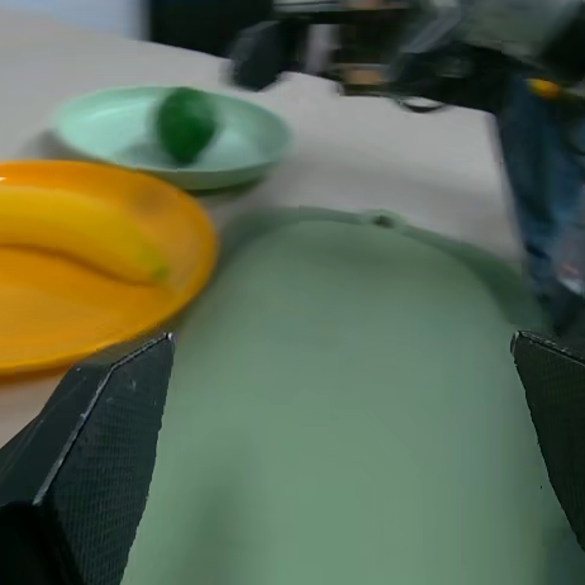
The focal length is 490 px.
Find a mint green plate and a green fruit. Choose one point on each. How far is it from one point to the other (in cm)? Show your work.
Mint green plate: pixel (261, 142), depth ≈ 45.6 cm
Green fruit: pixel (188, 114), depth ≈ 38.3 cm
Difference across the image ≈ 5.2 cm
Depth difference = 45.6 − 38.3 = 7.3 cm
Straight-line distance = √(difference across the image² + depth difference²) = √(5.2² + 7.3²) = 9.0 cm
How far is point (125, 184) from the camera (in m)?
0.347
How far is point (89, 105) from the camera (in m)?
0.445
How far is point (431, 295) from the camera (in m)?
0.303
